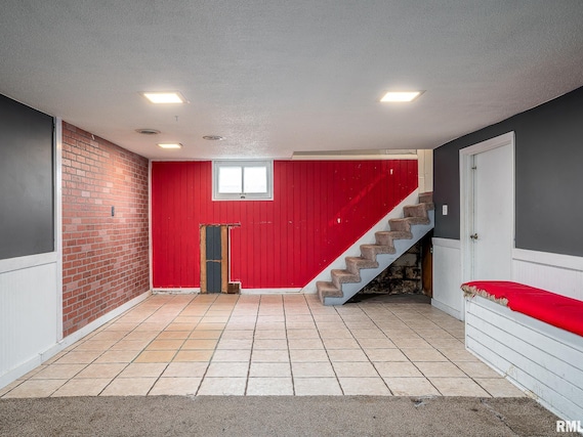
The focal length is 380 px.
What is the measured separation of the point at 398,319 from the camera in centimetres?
503

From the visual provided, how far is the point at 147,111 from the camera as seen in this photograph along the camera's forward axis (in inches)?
143

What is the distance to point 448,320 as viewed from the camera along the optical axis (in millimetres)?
4959

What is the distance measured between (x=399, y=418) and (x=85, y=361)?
2.85m

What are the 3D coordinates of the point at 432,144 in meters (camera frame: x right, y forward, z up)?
(2.09, 5.66, 1.09)

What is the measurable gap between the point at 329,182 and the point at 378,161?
38.2 inches

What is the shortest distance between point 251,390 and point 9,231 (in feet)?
8.05

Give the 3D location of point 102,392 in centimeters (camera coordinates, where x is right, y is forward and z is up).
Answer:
(-147, 287, -135)

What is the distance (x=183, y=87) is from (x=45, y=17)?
3.78ft

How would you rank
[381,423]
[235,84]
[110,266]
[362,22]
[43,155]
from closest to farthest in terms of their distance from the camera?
1. [362,22]
2. [381,423]
3. [235,84]
4. [43,155]
5. [110,266]

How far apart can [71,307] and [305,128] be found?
3.33 metres

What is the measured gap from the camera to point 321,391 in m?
2.91

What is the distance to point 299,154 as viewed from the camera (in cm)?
674

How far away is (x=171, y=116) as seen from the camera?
382 cm

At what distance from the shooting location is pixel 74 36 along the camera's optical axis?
6.93ft

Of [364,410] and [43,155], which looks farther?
[43,155]

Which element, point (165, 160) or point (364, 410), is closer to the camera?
point (364, 410)

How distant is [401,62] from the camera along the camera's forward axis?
2.60 m

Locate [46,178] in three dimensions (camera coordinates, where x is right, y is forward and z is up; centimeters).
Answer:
(-245, 367, 40)

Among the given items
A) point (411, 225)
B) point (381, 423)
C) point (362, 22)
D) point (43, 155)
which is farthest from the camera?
point (411, 225)

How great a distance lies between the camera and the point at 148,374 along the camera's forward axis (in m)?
3.22

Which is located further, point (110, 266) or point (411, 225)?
point (411, 225)

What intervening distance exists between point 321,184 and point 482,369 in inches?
164
